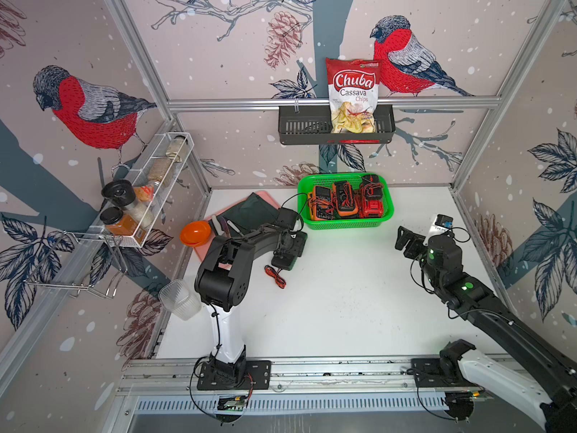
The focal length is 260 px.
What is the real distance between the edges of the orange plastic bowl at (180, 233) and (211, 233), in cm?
11.1
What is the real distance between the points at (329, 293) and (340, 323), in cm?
10.3
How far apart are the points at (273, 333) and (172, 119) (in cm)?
83.6
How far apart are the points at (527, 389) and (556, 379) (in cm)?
11.0
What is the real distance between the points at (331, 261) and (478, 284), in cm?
52.0
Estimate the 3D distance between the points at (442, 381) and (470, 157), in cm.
86.2
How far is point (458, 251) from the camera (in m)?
0.565
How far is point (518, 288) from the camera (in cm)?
90.5
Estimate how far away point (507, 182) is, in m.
0.941
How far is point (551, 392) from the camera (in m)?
0.425
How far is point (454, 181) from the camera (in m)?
1.246
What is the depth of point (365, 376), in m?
0.760
